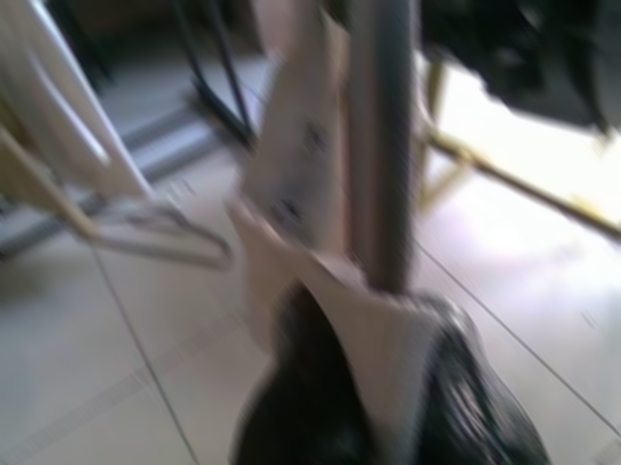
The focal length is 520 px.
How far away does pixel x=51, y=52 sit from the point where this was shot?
74.1 cm.
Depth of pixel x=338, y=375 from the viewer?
6.1 cm.
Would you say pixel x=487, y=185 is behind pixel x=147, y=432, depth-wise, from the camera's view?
Yes.
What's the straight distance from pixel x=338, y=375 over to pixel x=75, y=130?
87.2 cm.
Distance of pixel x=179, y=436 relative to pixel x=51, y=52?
61.4 cm.
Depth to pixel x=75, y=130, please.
82.9 cm.
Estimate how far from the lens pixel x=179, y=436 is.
84.5 cm.
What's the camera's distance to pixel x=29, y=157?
85.0 cm.
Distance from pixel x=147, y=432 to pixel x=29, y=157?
49.1 cm.
